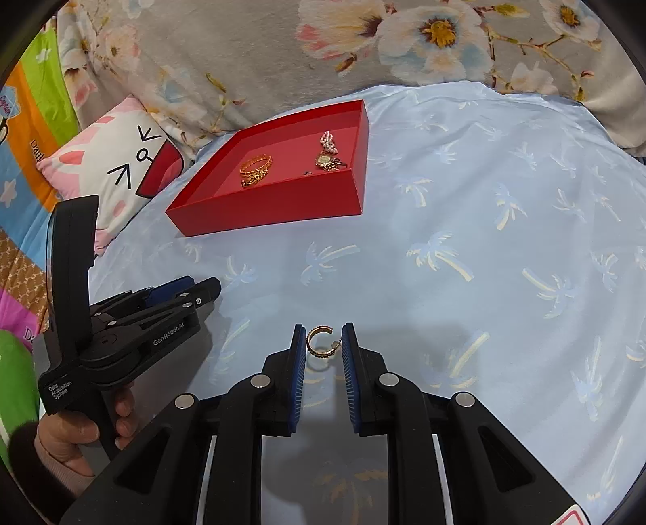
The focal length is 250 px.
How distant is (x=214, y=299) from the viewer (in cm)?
20.5

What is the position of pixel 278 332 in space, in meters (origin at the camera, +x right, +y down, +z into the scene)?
(-0.033, 0.043, 0.172)

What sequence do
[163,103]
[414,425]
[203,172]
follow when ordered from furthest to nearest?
[163,103], [203,172], [414,425]

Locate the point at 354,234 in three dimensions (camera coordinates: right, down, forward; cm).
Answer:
(2.6, -3.2, 21.3)

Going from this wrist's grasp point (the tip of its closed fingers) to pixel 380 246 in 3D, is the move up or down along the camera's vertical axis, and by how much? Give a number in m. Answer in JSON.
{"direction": "up", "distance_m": 0.056}

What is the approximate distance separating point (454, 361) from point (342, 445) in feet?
0.26

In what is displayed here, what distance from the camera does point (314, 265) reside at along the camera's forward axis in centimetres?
20.3

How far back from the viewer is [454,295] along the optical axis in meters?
0.15

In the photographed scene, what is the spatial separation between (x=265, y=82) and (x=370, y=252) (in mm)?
479

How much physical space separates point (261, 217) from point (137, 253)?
0.27 meters

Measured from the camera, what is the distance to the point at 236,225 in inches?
10.57

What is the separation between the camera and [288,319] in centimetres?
17.6

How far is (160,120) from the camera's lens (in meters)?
0.51

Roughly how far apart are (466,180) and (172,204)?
1.157 ft

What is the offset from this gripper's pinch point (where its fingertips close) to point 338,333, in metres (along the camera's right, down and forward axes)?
(0.008, 0.004, 0.029)

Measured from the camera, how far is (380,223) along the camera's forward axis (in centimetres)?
21.3

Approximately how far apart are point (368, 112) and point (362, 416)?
0.43 metres

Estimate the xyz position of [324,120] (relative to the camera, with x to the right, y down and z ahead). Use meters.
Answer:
(0.001, -0.254, 0.367)

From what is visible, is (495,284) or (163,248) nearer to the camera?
(495,284)

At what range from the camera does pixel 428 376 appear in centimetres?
12.4

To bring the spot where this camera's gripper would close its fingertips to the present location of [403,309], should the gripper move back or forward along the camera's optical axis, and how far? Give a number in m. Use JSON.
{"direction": "forward", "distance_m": 0.026}

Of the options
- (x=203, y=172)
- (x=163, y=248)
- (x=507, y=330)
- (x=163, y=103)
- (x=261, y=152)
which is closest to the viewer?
(x=507, y=330)

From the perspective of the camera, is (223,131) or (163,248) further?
(223,131)

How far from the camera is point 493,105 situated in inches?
10.75

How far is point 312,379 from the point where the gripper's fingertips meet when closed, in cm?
3.3

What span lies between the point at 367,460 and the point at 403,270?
0.13 metres

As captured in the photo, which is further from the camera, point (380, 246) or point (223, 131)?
point (223, 131)
